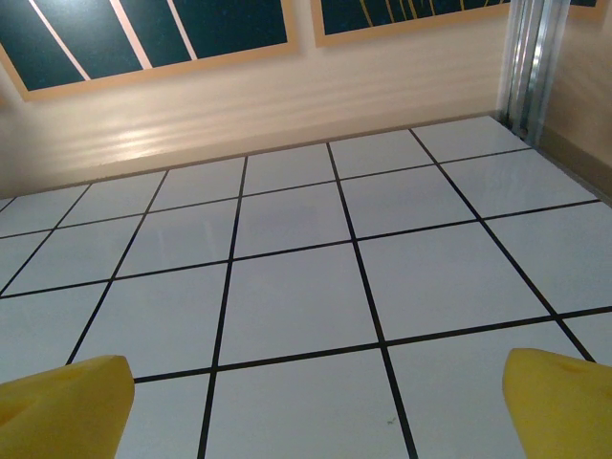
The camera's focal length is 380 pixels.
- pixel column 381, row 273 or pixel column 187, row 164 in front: pixel column 381, row 273
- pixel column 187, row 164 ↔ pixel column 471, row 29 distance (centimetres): 38.0
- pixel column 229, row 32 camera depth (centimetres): 41.8
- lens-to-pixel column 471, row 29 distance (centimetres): 43.2
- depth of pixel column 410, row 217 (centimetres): 31.5
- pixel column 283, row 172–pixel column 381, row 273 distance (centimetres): 19.1
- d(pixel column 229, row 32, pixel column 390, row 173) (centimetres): 23.9
